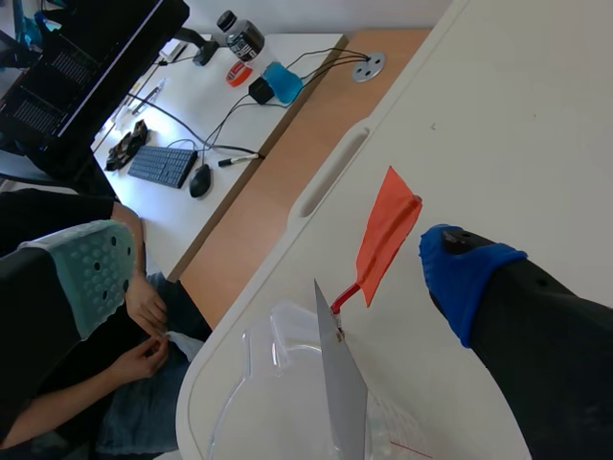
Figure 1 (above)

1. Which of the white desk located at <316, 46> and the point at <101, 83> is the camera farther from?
The point at <101, 83>.
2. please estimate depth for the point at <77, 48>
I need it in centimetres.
102.3 cm.
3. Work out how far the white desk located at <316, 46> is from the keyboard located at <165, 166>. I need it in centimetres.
55.6 cm.
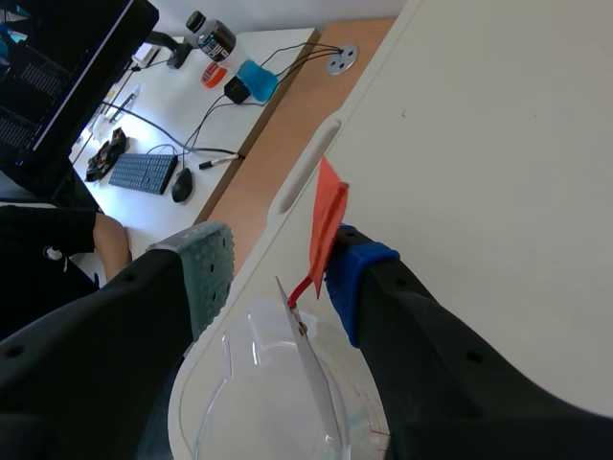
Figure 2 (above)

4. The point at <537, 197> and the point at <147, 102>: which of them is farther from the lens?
The point at <147, 102>.
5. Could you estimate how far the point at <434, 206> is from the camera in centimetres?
25.8 cm.
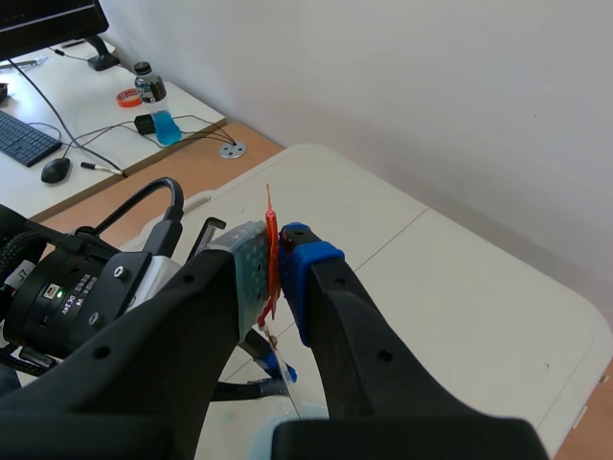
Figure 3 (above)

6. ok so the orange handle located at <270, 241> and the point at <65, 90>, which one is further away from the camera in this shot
The point at <65, 90>.
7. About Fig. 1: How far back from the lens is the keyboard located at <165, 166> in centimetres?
111.6 cm.
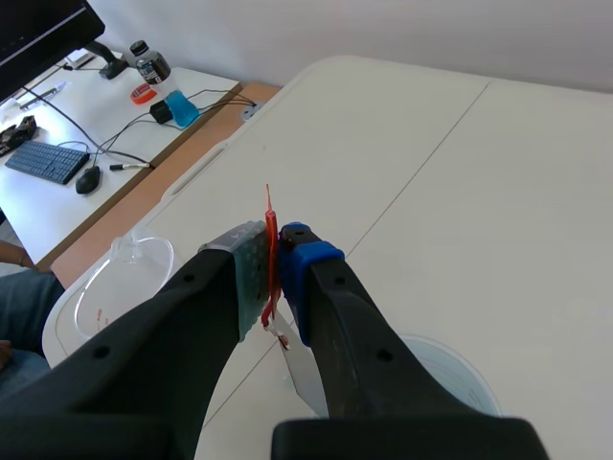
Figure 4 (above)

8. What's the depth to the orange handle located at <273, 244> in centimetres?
12.5 cm.
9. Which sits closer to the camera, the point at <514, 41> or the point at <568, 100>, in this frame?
The point at <568, 100>.
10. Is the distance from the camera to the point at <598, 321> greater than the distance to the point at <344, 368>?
Yes.
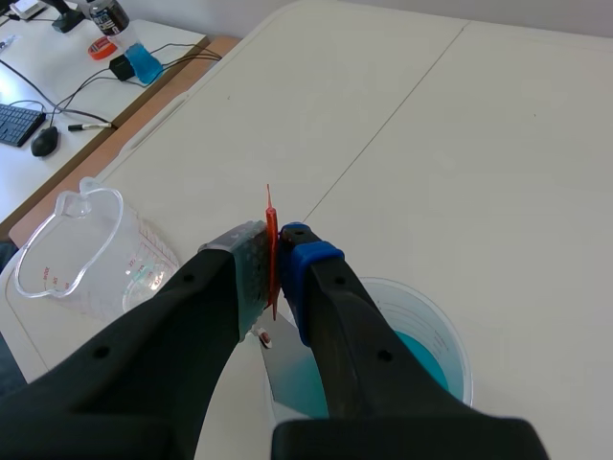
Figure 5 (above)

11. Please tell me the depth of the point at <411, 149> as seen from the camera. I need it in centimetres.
33.8 cm.
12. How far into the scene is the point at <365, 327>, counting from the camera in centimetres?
7.3 cm.
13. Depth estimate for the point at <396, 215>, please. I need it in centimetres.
30.9 cm.
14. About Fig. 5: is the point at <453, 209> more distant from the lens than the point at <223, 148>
No.
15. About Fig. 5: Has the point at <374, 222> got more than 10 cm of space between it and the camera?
Yes.
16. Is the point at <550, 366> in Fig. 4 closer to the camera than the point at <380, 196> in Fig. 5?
Yes.
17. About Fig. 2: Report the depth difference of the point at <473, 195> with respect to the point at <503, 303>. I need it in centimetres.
3.5 cm.
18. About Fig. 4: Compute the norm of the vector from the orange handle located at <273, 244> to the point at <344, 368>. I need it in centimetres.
6.2 cm.
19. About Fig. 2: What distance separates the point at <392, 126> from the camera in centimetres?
31.0 cm.
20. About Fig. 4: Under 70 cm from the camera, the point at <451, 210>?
Yes.
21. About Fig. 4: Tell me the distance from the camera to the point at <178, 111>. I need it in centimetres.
100.2 cm.
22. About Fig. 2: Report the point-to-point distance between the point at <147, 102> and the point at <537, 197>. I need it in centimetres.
146.1 cm.
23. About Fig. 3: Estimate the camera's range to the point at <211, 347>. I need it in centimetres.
9.1 cm.
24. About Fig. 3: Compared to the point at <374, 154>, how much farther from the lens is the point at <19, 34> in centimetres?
31.9 cm.
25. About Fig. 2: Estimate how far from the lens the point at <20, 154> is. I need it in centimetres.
104.7 cm.
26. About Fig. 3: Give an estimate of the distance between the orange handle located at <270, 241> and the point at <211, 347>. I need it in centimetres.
4.3 cm.
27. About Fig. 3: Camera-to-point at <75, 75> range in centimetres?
141.7 cm.
